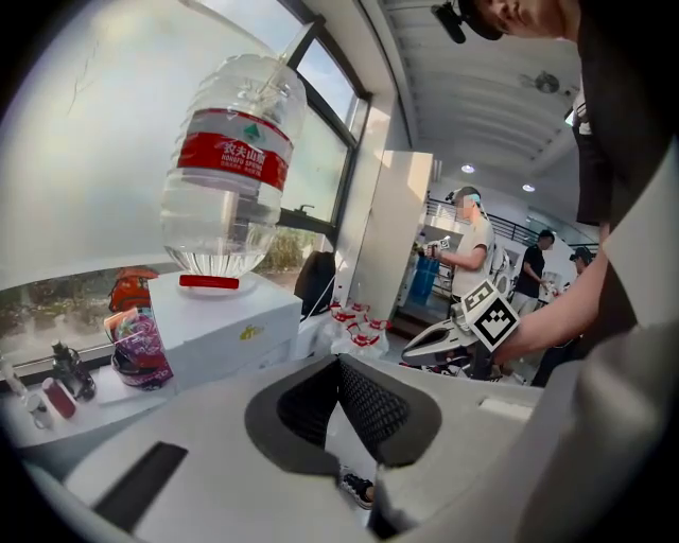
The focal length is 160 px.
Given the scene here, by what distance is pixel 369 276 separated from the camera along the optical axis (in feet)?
4.526

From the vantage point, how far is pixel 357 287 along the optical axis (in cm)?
144.8

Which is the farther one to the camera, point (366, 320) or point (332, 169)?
point (332, 169)

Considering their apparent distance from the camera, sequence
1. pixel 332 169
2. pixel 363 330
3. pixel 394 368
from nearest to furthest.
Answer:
pixel 394 368 → pixel 363 330 → pixel 332 169

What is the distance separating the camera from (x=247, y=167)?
0.202 m

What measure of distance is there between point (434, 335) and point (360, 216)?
1273 mm

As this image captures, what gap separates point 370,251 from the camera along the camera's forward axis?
1363 mm

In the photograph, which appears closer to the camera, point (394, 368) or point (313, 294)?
point (394, 368)

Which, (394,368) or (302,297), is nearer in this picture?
(394,368)

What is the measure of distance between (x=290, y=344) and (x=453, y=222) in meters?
7.557

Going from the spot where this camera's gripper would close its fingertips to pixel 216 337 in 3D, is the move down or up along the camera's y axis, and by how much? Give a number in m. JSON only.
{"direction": "down", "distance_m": 0.048}

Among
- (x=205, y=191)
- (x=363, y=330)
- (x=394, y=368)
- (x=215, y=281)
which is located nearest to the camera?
(x=394, y=368)

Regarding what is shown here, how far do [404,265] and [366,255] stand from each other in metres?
0.340

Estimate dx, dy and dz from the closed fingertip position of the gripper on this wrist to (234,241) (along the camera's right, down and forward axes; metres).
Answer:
(-0.184, -0.106, 0.133)

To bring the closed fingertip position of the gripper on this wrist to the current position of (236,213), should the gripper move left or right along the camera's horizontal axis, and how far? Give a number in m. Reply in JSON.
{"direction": "left", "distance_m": 0.173}

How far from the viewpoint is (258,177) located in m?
0.223

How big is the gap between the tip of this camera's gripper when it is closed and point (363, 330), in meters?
0.918

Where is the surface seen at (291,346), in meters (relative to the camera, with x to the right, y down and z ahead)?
(-0.130, 0.206, 0.410)

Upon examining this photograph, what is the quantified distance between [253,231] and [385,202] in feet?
4.125

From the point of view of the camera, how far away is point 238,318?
239 mm

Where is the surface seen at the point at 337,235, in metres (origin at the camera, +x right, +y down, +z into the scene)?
(-0.003, -0.346, 1.497)

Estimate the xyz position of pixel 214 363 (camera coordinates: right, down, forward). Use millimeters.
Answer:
(-203, 151, 203)

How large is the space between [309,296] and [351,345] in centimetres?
45.8

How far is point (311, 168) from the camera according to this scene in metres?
1.019

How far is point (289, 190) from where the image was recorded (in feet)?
3.091

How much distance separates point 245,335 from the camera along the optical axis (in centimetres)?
25.2

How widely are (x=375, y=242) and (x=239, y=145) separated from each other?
125.0cm
